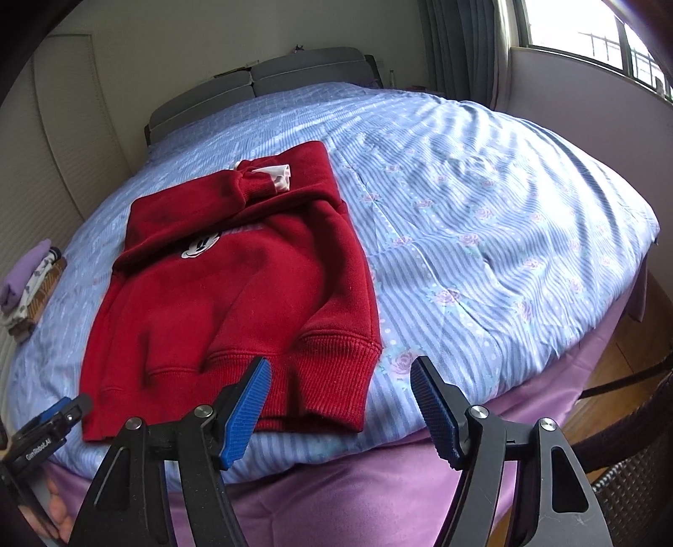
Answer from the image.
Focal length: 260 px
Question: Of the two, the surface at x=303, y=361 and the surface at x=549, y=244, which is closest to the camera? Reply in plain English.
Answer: the surface at x=303, y=361

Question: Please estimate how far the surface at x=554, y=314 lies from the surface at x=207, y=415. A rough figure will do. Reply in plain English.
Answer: Straight line: 238 mm.

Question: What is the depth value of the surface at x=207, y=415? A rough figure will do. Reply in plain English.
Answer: Estimated at 68 mm.

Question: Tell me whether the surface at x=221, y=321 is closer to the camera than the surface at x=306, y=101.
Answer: Yes.

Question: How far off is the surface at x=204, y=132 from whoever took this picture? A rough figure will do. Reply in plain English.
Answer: About 1111 mm from the camera.

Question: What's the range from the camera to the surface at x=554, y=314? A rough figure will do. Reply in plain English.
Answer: The camera is 159 mm from the surface at x=554, y=314.

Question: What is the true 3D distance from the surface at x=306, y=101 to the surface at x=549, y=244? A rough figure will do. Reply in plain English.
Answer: Roughly 1378 mm.

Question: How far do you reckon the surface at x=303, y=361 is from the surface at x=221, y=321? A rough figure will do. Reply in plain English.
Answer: ~102 mm

